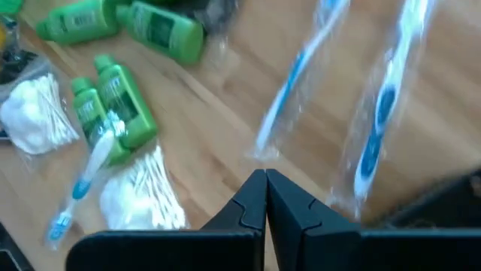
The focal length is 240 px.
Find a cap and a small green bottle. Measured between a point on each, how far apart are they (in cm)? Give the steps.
Cap: at (83, 83), depth ~ 25.4 cm
Small green bottle: at (80, 22), depth ~ 25.3 cm
Offset across the image ~ 6.5 cm
Depth offset = 25.4 - 25.3 = 0.1 cm
Total distance = sqrt(offset across the image**2 + depth offset**2) = sqrt(6.5**2 + 0.1**2) = 6.5 cm
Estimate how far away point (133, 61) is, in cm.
25.9
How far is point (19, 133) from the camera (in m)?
0.272
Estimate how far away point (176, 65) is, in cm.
24.4
